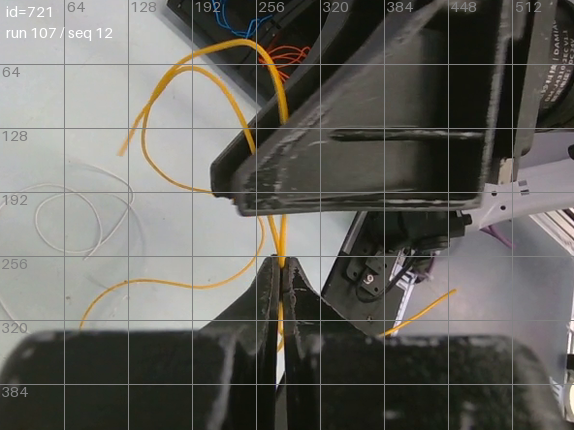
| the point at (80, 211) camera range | 400 mm. |
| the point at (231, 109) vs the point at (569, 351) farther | The point at (569, 351). |
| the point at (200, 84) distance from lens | 508 mm. |
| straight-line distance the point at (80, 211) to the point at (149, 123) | 134 mm. |
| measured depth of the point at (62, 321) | 366 mm. |
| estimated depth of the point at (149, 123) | 461 mm. |
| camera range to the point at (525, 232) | 740 mm. |
